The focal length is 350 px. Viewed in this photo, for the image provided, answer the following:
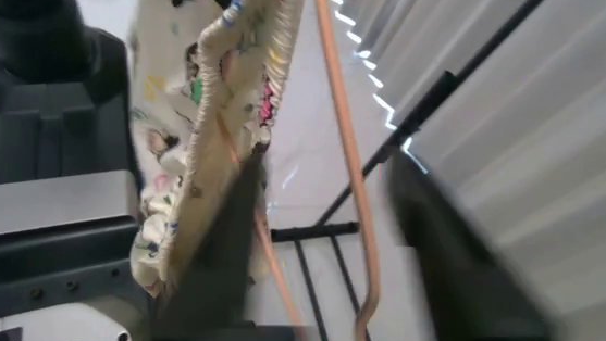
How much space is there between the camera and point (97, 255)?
30.0cm

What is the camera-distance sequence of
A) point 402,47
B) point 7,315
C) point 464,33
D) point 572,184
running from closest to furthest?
point 7,315, point 572,184, point 464,33, point 402,47

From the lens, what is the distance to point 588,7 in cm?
105.6

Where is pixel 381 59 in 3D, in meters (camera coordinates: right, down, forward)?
(0.427, -0.616, 1.930)

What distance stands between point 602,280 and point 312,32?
1.642 m

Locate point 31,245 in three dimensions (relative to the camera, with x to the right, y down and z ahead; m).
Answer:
(-0.221, 0.062, 0.278)

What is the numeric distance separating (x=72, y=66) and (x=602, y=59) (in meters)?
1.337

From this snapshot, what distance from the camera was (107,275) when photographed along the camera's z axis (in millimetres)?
298

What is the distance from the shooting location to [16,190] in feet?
0.975

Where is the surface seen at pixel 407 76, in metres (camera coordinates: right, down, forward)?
(0.518, -0.472, 1.754)

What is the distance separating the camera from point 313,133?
151.1 cm

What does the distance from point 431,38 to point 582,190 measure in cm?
88.7

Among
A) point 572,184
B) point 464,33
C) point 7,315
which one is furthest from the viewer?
point 464,33

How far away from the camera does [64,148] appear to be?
328 millimetres

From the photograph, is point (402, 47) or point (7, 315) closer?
point (7, 315)

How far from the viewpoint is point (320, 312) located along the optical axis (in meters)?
1.084

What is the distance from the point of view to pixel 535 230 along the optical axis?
1239 mm

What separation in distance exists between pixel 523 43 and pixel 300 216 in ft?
3.287

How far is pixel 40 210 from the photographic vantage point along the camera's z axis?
0.293 metres

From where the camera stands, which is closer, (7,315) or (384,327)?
(7,315)

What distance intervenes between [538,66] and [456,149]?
445 mm

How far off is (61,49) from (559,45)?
1367mm

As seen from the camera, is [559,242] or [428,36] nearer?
[559,242]
